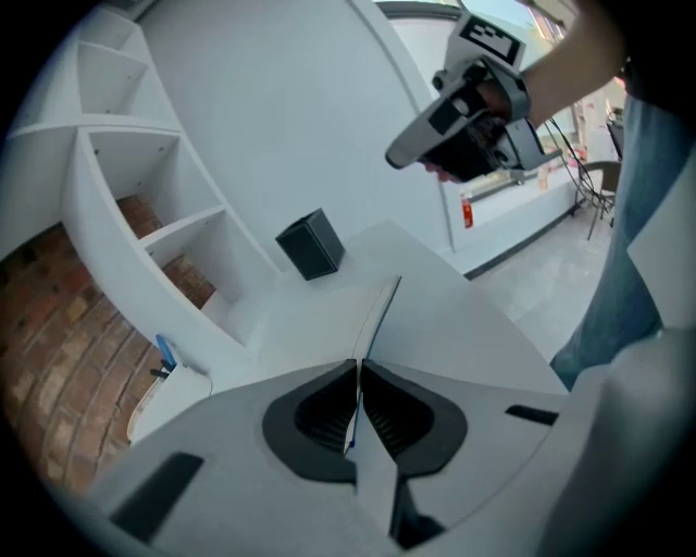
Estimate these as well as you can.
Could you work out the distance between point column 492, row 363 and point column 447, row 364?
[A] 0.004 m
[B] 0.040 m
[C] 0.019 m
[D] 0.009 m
[B] 0.040 m
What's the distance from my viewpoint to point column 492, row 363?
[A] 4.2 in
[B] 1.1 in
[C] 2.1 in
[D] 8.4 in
[A] 4.2 in
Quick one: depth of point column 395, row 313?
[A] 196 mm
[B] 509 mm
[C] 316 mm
[A] 196 mm
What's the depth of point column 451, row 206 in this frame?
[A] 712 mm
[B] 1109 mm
[A] 712 mm
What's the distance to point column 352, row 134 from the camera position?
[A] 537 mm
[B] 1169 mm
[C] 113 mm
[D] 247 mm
[A] 537 mm
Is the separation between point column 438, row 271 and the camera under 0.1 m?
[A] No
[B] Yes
[A] No
